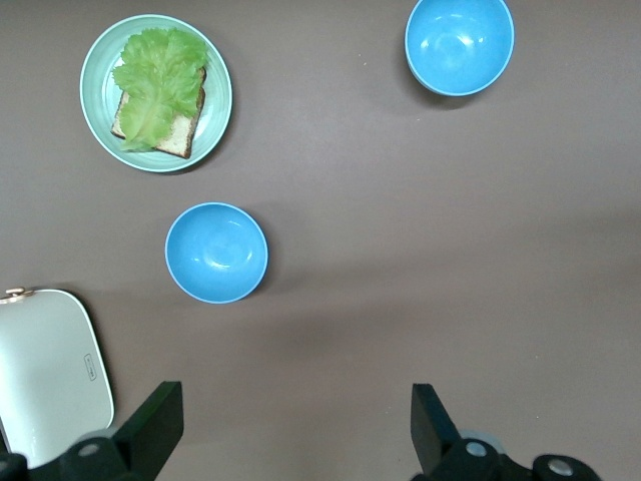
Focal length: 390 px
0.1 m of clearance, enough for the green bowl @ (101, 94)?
No.
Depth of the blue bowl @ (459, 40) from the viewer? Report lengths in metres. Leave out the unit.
0.517
